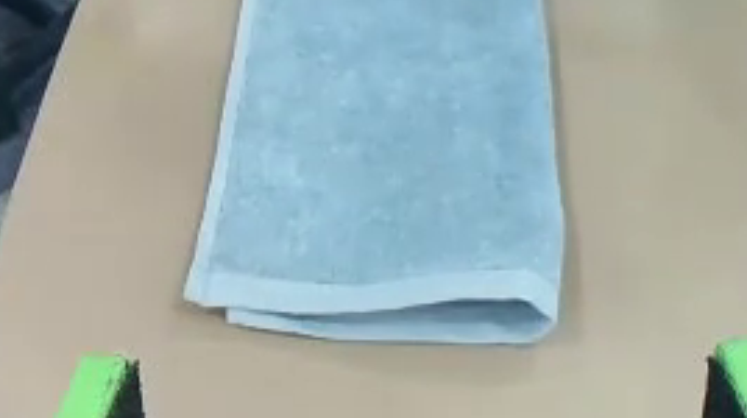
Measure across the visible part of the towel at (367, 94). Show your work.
True size ~ 17.8 cm
Edge pixels: (227, 94), (550, 94)
Apparent size = 550 - 227 = 323 px
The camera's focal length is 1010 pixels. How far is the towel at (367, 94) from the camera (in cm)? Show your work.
Depth = focal length * true size / apparent size = 1010 * 17.8 / 323 = 55.7 cm
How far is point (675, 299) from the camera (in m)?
0.487
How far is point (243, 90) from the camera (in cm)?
54.9
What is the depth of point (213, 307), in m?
0.467
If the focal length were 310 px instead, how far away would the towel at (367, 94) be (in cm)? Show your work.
Depth = focal length * true size / apparent size = 310 * 17.8 / 323 = 17.1 cm
